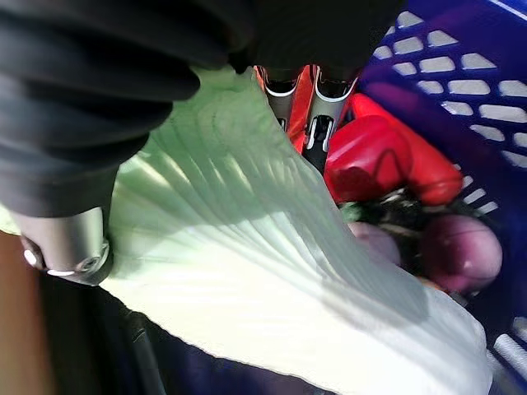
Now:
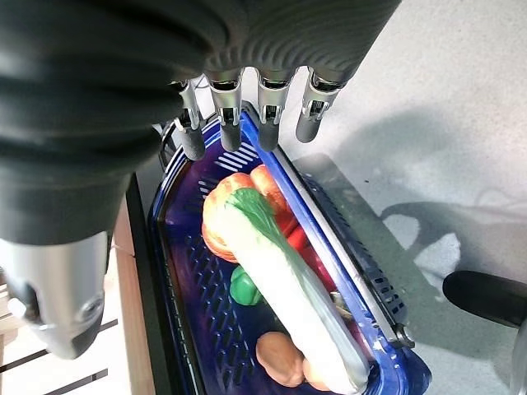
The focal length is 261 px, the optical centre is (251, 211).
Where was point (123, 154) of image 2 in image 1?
on the gripper
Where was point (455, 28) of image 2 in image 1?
out of view
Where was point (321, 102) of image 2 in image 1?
moved
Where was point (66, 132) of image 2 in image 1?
on the gripper
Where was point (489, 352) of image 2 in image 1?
out of view
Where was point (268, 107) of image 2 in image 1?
moved
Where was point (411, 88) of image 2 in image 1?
out of view
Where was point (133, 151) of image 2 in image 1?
on the gripper
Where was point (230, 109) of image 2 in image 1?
moved
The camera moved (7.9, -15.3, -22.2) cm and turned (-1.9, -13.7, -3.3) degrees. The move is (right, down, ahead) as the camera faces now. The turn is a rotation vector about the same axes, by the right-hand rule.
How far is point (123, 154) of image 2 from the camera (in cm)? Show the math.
In image 1: it moves with the camera, so can't triangulate
Depth by eye ≈ 5.5 cm
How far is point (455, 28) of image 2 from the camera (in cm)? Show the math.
In image 1: out of view, so can't triangulate
Depth by eye ≈ 59.2 cm
